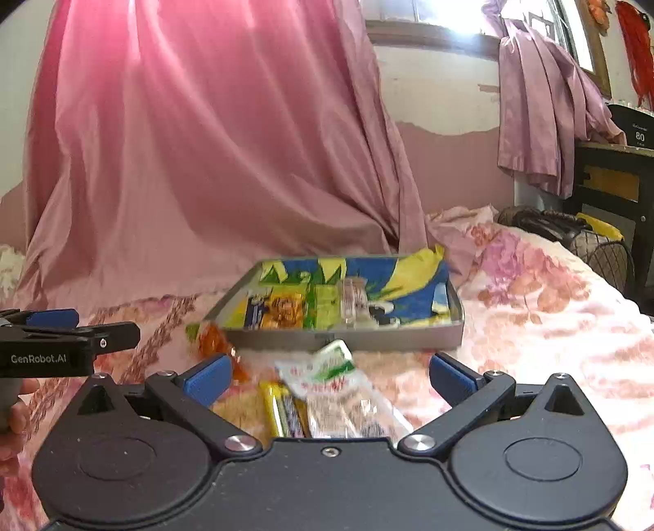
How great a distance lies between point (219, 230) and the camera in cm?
62.1

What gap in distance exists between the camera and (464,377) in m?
0.10

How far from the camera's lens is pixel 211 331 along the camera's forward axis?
13.65 inches

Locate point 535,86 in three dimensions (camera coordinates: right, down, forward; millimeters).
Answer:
(524, -499, 526)

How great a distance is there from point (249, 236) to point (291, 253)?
0.09 meters

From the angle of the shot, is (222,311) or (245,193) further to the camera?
(245,193)

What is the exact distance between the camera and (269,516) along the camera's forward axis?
0.123ft

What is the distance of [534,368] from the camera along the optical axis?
0.29 m

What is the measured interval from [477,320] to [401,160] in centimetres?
33.7

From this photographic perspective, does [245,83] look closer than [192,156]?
No

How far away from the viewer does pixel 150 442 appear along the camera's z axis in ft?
0.16

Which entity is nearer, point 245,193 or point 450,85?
point 245,193

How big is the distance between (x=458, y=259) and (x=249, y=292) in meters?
0.38

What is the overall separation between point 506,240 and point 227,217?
539 mm

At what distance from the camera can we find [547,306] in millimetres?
353

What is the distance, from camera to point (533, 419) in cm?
5.6

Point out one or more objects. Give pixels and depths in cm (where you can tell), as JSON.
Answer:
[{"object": "wire basket", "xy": [605, 253]}, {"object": "yellow bar", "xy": [278, 411], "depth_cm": 25.2}, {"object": "orange packet", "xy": [213, 341], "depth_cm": 34.6}]

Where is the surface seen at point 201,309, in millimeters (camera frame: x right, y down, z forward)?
(-225, 48, 502)
